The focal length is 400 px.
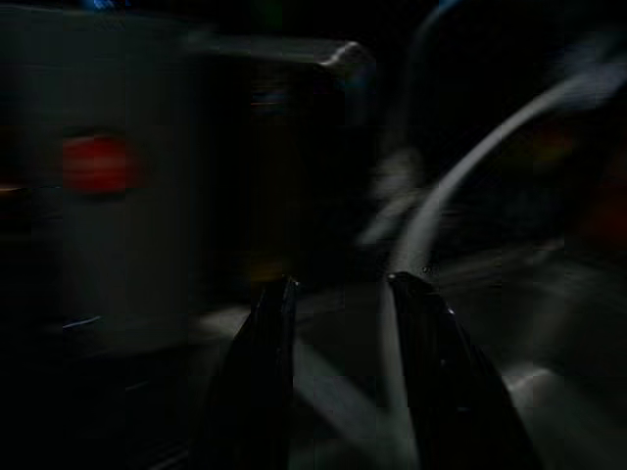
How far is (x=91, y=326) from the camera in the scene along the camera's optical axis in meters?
0.294

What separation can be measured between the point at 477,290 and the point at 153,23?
1.602 ft

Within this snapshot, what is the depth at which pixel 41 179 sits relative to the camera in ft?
0.775

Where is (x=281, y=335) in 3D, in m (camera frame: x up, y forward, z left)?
(-0.021, 0.081, 0.007)

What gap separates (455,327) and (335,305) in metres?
0.374

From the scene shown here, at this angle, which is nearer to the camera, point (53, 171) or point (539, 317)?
point (53, 171)

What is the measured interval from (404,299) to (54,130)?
22.8cm

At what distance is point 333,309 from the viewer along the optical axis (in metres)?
0.449

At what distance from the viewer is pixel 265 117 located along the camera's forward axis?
0.346 meters

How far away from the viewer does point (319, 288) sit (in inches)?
17.74

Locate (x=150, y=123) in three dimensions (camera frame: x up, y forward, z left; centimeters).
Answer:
(6.9, 24.8, 10.4)

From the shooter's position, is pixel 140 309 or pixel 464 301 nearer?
pixel 140 309

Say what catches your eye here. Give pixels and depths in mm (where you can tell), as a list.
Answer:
- grey canister (108,195): 251 mm
- white hose (441,206)

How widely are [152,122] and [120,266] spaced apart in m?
0.104

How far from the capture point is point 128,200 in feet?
0.852

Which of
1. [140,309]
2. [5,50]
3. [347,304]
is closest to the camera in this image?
[5,50]

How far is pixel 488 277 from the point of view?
0.561 metres

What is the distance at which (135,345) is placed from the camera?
1.031 feet
